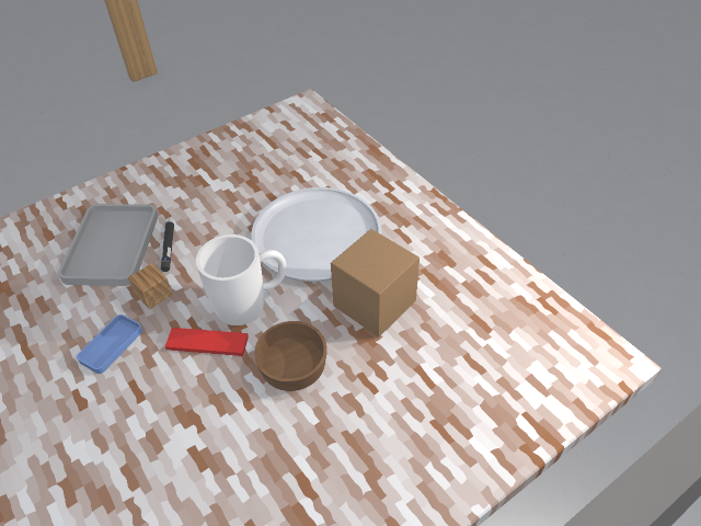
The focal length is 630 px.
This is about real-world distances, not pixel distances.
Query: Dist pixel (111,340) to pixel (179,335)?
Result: about 8.5 cm
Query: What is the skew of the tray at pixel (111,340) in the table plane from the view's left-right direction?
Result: about 60°
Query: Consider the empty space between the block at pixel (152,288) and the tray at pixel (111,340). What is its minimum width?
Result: about 2.6 cm
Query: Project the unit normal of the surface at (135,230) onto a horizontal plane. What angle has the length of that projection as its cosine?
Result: about 90°
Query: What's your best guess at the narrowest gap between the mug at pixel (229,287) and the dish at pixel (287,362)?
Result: about 3.7 cm
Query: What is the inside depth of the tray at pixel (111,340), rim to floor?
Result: about 0.8 cm
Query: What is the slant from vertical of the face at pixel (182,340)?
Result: about 90°
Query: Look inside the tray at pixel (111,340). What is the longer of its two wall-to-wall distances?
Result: about 7.2 cm
